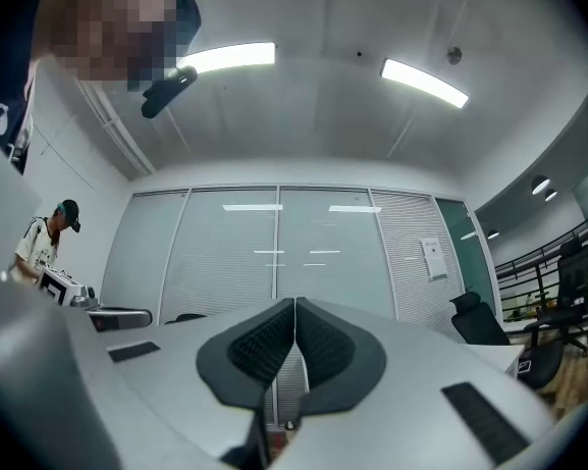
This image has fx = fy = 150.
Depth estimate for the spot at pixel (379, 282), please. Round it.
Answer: 132 centimeters
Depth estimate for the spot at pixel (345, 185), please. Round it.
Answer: 170 centimeters
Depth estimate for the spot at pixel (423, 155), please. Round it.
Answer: 220 centimeters
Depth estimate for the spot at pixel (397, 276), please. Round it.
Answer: 134 centimeters
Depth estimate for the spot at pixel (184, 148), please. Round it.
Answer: 187 centimeters
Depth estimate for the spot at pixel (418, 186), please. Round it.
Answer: 183 centimeters
